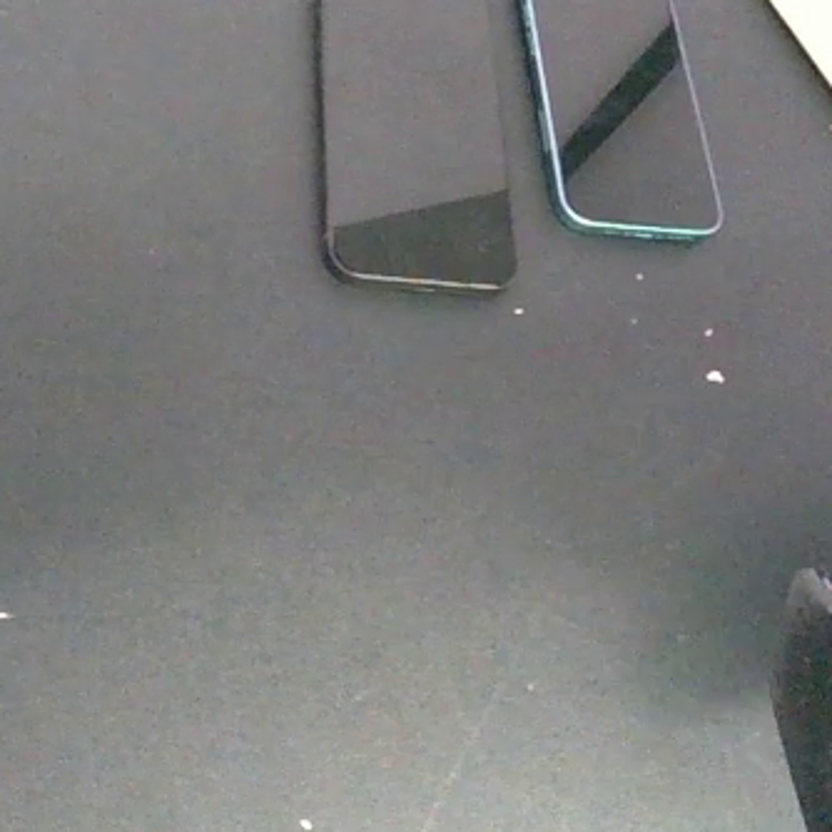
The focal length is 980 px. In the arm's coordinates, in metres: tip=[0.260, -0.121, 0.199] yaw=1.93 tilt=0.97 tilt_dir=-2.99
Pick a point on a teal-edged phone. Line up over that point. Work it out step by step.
Teal-edged phone: at (626, 153)
Going straight down, the gripper lands at: (146, 746)
Error right in the picture ≈ 0.163 m
Error up in the picture ≈ 0.216 m
Picture right, in the arm's axes = (cos(yaw), sin(yaw)) = (cos(1.93), sin(1.93)) = (-0.352, 0.936)
Picture up, in the arm's axes = (-sin(yaw), cos(yaw)) = (-0.936, -0.352)
Move = error right × picture right + error up × picture up = 0.163 × (-0.352, 0.936) + 0.216 × (-0.936, -0.352) = (-0.260, 0.077) m
Goal = tip + move = (0.260, -0.121) + (-0.260, 0.077) = (0.000, -0.044) m
Distance to move = √((-0.260)² + 0.077²) = 0.271 m
Lined up to begin with (within 0.02 m)? 0.271 ≥ 0.02, so no
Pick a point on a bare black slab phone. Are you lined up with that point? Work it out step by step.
Bare black slab phone: at (409, 125)
Going straight down, the gripper lands at: (146, 746)
Error right in the picture ≈ 0.073 m
Error up in the picture ≈ 0.212 m
Picture right, in the arm's axes = (cos(yaw), sin(yaw)) = (cos(1.93), sin(1.93)) = (-0.352, 0.936)
Picture up, in the arm's axes = (-sin(yaw), cos(yaw)) = (-0.936, -0.352)
Move = error right × picture right + error up × picture up = 0.073 × (-0.352, 0.936) + 0.212 × (-0.936, -0.352) = (-0.224, -0.006) m
Goal = tip + move = (0.260, -0.121) + (-0.224, -0.006) = (0.036, -0.127) m
Distance to move = √((-0.224)² + (-0.006)²) = 0.224 m
Lined up (within 0.02 m)? 0.224 ≥ 0.02, so no
